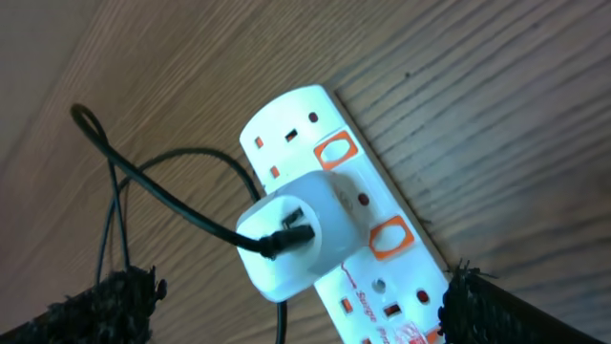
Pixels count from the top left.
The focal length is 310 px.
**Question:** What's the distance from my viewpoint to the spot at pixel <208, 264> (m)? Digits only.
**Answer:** 0.26

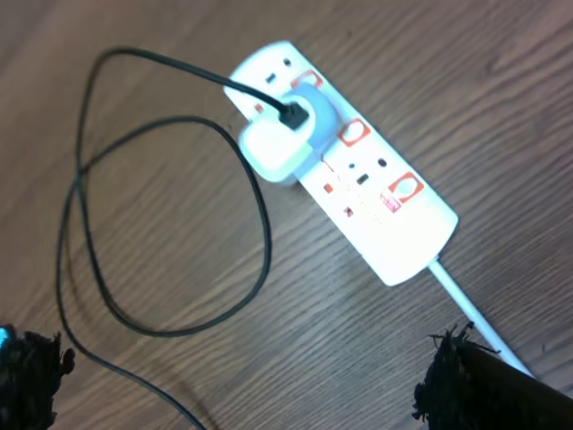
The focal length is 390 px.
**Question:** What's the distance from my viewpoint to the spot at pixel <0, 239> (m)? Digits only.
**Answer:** 0.42

